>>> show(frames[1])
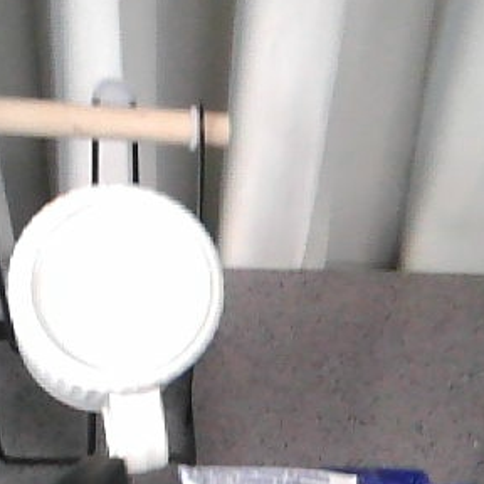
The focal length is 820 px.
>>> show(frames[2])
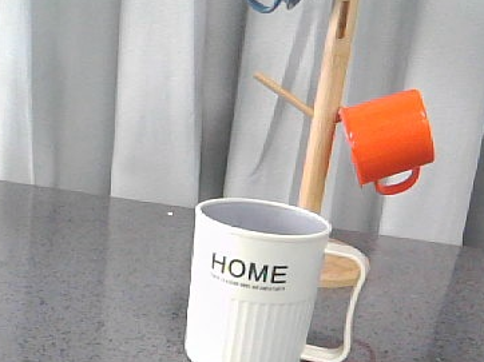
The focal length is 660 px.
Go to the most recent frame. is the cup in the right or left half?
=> right
